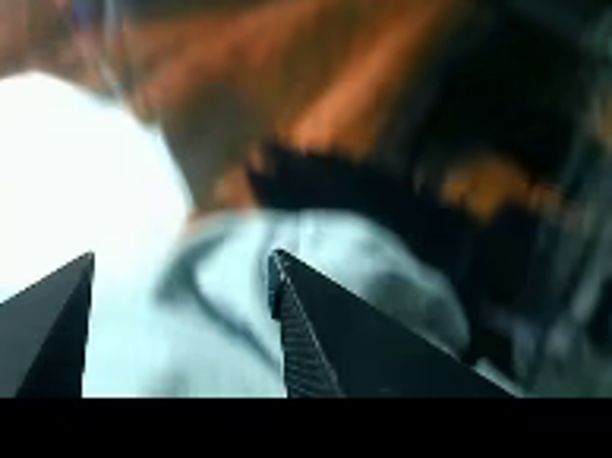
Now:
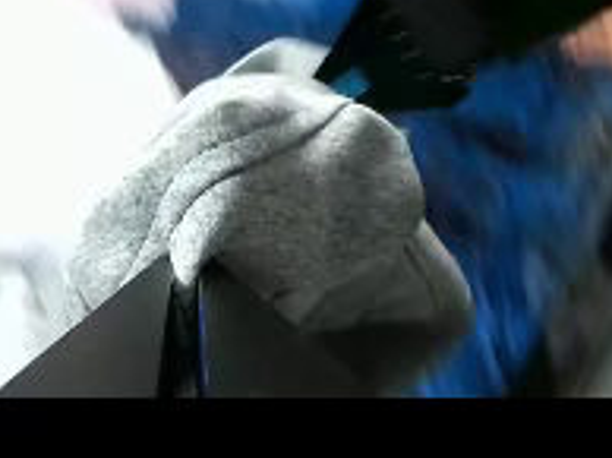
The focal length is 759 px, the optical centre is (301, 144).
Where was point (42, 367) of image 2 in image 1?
on the gripper
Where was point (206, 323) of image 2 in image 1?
on the gripper
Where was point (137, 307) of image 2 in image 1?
on the gripper
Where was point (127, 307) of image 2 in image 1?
on the gripper
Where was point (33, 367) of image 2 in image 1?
on the gripper
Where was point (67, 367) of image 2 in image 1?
on the gripper
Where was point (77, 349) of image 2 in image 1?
on the gripper
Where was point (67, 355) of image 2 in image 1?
on the gripper
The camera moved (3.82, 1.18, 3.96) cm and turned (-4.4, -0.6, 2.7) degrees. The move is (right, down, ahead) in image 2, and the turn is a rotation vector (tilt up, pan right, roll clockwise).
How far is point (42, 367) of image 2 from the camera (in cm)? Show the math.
In image 1: it moves with the camera, so can't triangulate
Depth by eye ≈ 10.6 cm
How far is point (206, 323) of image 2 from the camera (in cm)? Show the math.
In image 1: it moves with the camera, so can't triangulate
Depth by eye ≈ 12.4 cm
